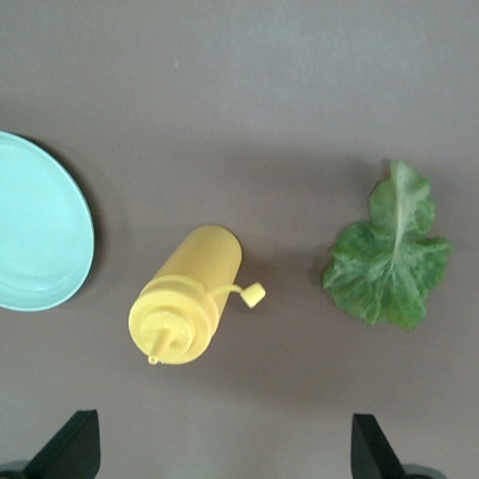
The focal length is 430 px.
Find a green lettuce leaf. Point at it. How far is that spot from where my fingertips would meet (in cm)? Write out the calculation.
Where the fingertips would meet: pixel (229, 424), depth ~ 16.4 cm
Green lettuce leaf: pixel (387, 262), depth ~ 42.0 cm
Ahead = object depth - fingertip depth = 42.0 - 16.4 = 25.6 cm
Right of the fingertips ~ 13.8 cm
Down from the fingertips ~ -6.5 cm
Total distance = sqrt(ahead**2 + right**2 + down**2) = sqrt(25.6**2 + 13.8**2 + (-6.5)**2) = 29.8 cm
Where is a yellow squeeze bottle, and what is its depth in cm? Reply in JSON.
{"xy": [186, 294], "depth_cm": 30.4}
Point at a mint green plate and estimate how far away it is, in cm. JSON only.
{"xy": [4, 217], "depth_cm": 47.1}
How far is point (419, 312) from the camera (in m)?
0.429
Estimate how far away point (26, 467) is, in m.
0.114
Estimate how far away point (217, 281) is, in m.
0.349
